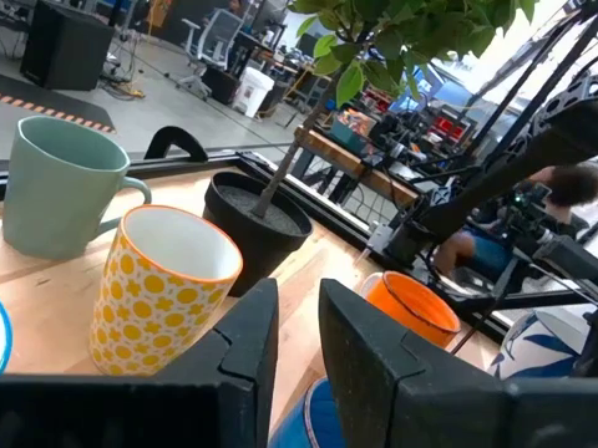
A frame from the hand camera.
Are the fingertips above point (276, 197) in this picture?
no
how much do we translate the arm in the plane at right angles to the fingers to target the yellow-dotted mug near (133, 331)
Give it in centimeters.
left: 9.4 centimetres, down: 9.3 centimetres
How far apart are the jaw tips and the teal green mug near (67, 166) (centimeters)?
25.6 centimetres
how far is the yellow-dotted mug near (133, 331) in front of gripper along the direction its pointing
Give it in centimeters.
11.9 centimetres
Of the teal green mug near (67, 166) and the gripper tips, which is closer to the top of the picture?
the teal green mug near (67, 166)
